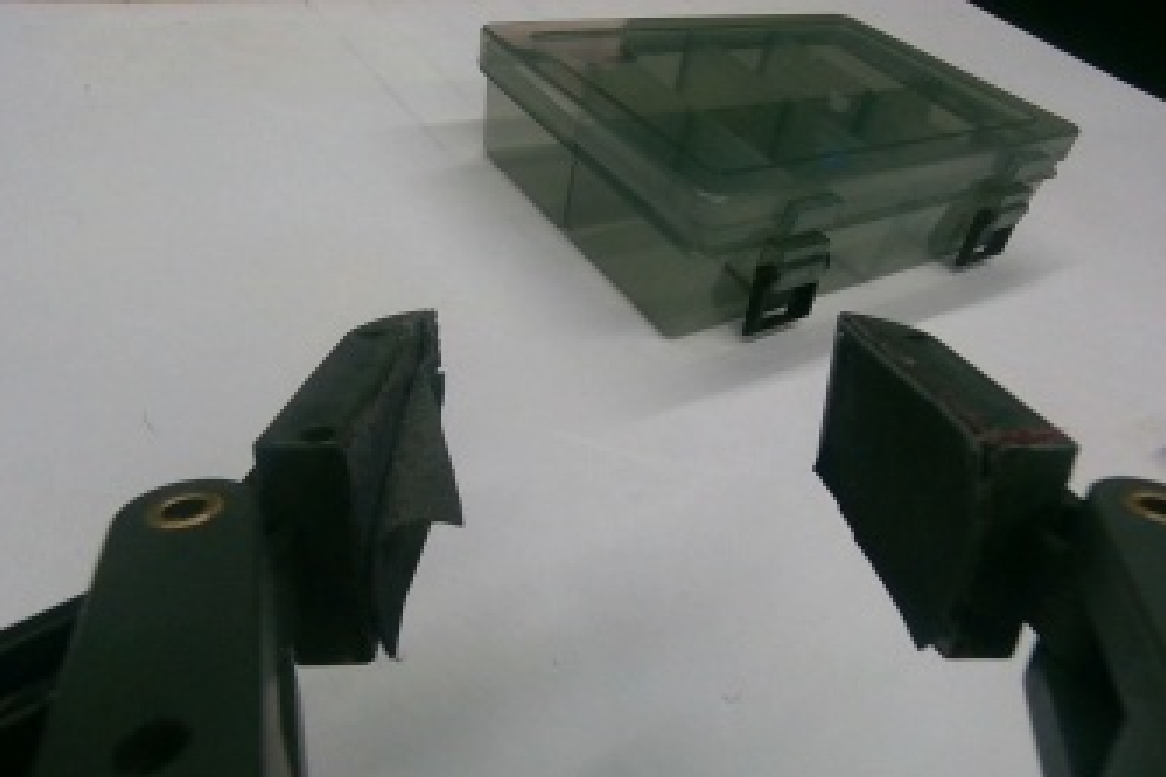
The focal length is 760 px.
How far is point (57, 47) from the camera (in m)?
0.299
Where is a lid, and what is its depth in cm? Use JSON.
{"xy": [747, 117], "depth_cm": 27.8}
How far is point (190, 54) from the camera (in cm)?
31.5
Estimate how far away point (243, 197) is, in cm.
25.0
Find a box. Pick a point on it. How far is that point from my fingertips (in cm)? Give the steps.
Where the fingertips would meet: pixel (629, 387), depth ≈ 10.8 cm
Box: pixel (789, 190), depth ≈ 21.6 cm
Forward = object depth - fingertip depth = 21.6 - 10.8 = 10.8 cm
Right of the fingertips ≈ 5.0 cm
Down from the fingertips ≈ -6.1 cm
Distance = √(forward² + right² + down²) = √(10.8² + 5.0² + (-6.1)²) = 13.4 cm
